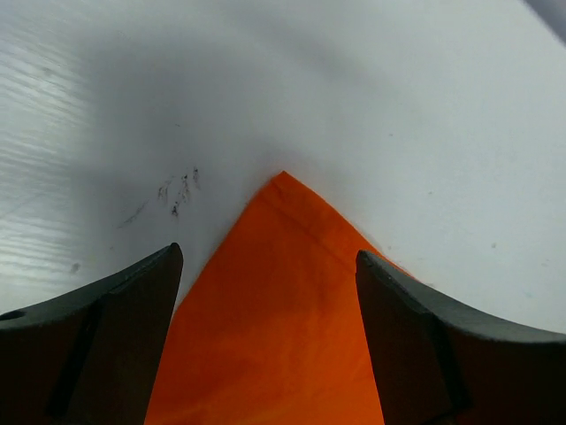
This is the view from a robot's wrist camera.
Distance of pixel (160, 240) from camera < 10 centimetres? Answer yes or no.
no
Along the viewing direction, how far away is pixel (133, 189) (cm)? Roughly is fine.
roughly 15 centimetres
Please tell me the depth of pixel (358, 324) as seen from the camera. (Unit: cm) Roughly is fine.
roughly 23 centimetres
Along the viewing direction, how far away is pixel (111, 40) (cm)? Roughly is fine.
roughly 13 centimetres
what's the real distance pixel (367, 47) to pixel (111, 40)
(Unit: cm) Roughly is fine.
roughly 12 centimetres
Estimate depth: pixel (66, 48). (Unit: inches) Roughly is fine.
roughly 5 inches
